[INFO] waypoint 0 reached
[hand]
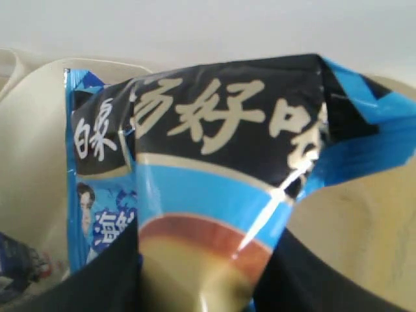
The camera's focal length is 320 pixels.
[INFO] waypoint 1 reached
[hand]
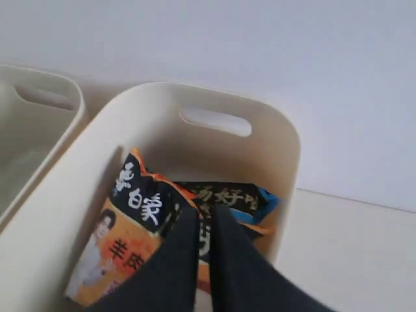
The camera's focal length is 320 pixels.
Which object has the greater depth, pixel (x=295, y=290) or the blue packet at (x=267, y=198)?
the blue packet at (x=267, y=198)

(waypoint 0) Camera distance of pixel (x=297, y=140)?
approximately 0.070 m

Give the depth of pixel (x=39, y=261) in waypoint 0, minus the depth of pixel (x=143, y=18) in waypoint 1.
0.050 m

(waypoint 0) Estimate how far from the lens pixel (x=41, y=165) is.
approximately 0.354 m

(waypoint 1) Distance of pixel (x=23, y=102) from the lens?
approximately 0.380 m

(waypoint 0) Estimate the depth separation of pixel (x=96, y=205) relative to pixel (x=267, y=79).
approximately 0.044 m

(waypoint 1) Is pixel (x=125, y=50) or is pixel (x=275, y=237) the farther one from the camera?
pixel (x=125, y=50)

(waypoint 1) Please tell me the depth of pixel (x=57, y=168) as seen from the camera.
approximately 0.247 m

